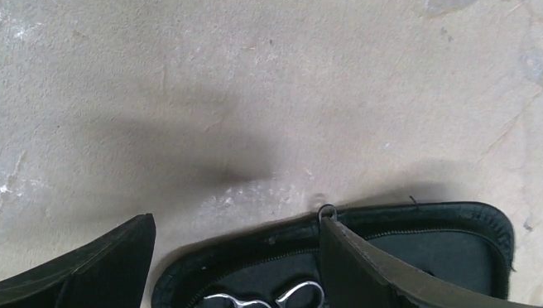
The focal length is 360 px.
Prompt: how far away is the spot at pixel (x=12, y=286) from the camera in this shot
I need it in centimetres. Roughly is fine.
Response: Roughly 7 cm.

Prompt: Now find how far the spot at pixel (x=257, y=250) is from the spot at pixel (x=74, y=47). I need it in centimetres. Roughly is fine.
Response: Estimated: 12 cm.

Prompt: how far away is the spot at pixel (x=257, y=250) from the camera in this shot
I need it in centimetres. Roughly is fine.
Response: Looks like 17 cm.

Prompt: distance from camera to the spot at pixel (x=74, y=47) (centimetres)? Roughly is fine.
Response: Around 13 cm.

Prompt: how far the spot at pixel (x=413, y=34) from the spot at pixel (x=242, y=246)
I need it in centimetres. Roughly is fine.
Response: Roughly 13 cm.

